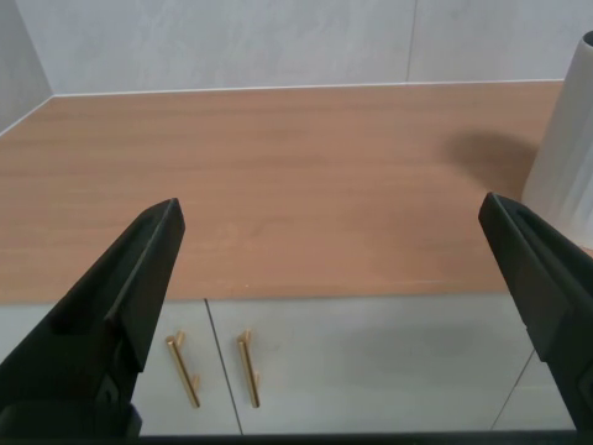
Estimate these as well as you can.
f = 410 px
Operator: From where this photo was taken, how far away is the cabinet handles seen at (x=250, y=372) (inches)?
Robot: Estimated at 18.9 in.
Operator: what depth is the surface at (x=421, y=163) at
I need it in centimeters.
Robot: About 58.9 cm from the camera.
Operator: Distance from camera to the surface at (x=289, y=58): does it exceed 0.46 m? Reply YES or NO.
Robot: YES
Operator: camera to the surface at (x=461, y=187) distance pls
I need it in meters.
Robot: It's roughly 0.535 m from the lens.
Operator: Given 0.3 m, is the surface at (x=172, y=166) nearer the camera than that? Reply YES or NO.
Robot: NO
